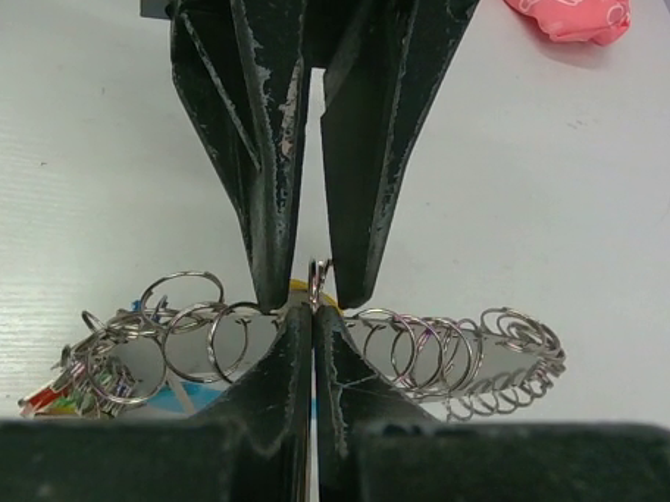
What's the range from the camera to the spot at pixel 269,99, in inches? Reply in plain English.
The spot at pixel 269,99 is at a depth of 4.7 inches.
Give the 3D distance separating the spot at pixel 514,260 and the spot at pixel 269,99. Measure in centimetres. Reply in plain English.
The segment joining the spot at pixel 514,260 and the spot at pixel 269,99 has a length of 31.5 centimetres.
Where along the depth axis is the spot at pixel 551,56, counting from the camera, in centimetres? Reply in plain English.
The range from the camera to the spot at pixel 551,56 is 53.5 centimetres.
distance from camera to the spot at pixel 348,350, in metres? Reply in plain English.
The spot at pixel 348,350 is at a depth of 0.109 metres.
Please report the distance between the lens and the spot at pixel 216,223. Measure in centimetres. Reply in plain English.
From the viewpoint of this photo, the spot at pixel 216,223 is 30.9 centimetres away.
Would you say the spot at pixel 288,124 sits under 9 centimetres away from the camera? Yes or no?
no
